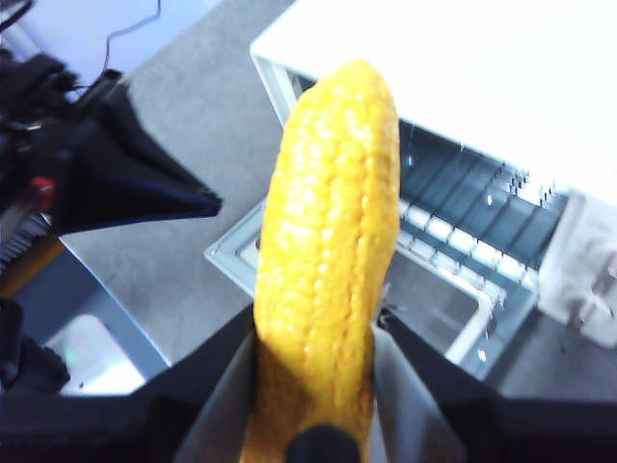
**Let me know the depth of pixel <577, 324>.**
Around 33.8 cm

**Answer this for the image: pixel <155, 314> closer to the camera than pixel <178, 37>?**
Yes

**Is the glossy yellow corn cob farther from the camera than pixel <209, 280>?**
No

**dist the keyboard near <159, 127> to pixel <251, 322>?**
Not in the image

